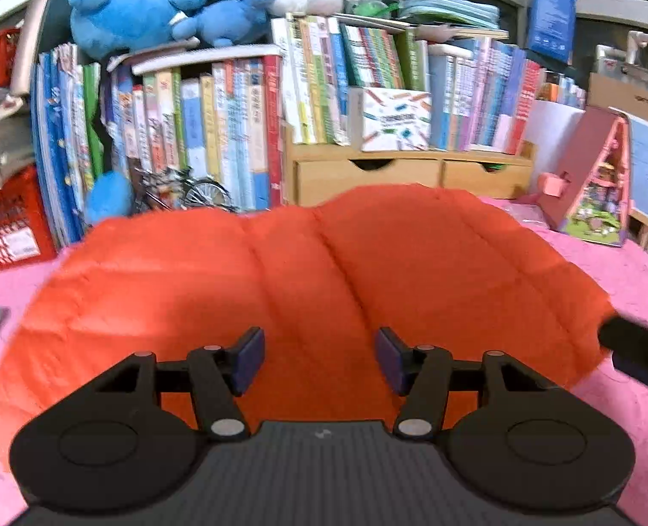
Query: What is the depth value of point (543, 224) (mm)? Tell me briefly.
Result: Roughly 449 mm.
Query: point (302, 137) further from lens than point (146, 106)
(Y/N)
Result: Y
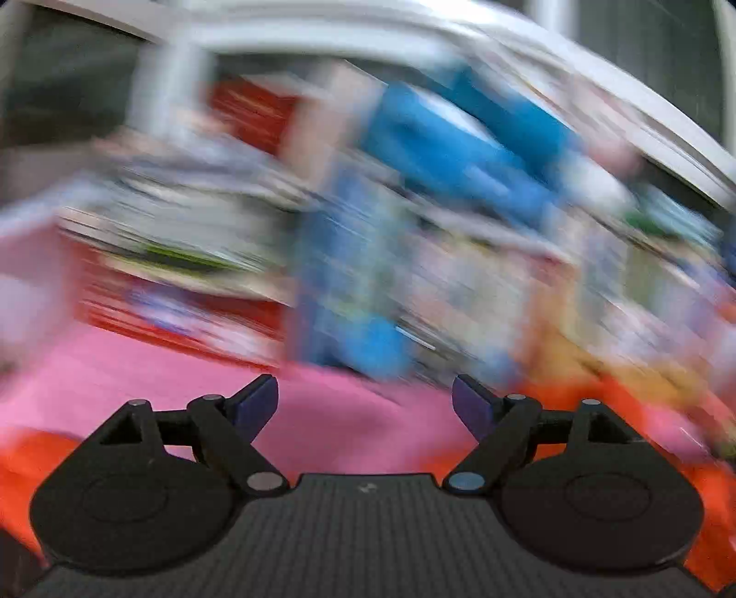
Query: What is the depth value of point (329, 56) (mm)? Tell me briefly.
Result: Roughly 510 mm.
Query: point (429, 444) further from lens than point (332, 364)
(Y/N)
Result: N
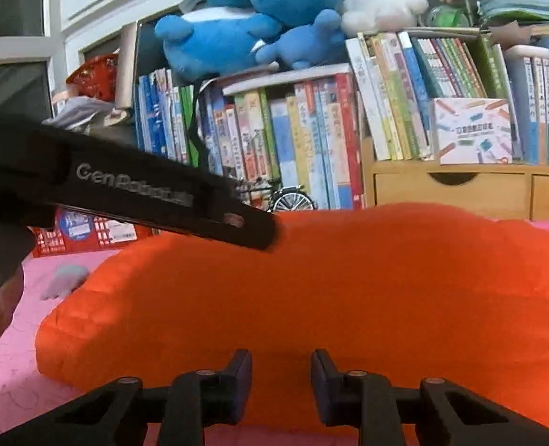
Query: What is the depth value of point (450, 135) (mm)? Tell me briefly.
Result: Roughly 439 mm.
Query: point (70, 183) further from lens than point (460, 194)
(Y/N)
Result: N
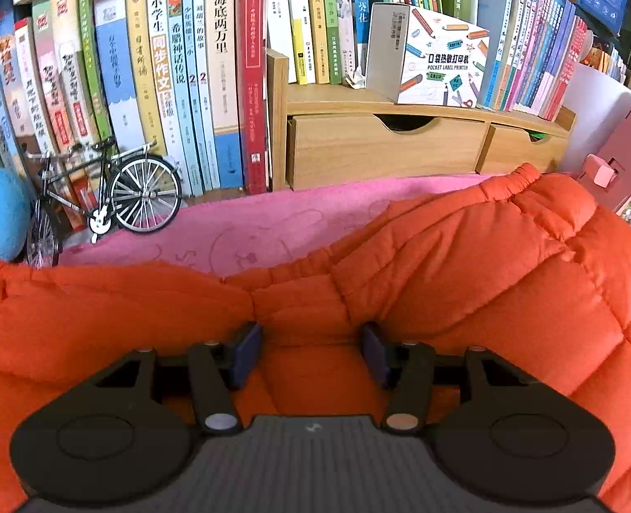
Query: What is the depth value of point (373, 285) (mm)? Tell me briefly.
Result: Roughly 141 mm.
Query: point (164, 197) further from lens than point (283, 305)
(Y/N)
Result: Y
